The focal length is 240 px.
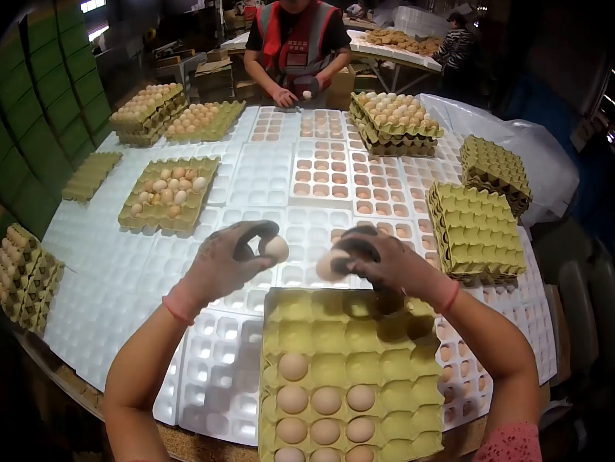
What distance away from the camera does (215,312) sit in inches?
18.92

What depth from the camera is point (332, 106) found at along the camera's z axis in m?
1.963

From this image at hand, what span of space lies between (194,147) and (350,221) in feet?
2.134

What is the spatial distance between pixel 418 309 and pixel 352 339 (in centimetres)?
13.2

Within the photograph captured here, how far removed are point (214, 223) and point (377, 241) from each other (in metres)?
0.476

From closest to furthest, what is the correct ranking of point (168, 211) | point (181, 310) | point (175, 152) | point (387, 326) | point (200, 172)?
point (181, 310) → point (387, 326) → point (168, 211) → point (200, 172) → point (175, 152)

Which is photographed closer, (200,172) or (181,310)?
(181,310)

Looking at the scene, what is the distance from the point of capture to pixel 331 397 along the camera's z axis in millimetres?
270

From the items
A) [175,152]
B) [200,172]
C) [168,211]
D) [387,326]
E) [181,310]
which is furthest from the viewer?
[175,152]

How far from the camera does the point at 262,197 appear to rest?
68.0 cm

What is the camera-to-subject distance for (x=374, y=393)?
10.77 inches

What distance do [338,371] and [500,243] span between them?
54.8 centimetres

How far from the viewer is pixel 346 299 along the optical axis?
35.9cm

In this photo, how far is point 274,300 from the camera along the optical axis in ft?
1.163

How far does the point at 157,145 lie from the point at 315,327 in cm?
96.8

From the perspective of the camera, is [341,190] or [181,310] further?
[341,190]

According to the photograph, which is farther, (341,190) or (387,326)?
(341,190)

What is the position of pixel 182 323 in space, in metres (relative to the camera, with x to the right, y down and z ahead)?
(-0.148, 0.109, 0.238)

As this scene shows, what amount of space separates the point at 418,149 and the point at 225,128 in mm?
740

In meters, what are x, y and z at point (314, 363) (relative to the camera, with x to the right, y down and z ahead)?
(0.009, 0.188, 0.303)

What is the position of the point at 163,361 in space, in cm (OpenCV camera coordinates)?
(-17.6, 15.8, 21.8)

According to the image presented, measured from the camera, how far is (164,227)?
586mm

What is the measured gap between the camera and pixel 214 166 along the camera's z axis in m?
0.696
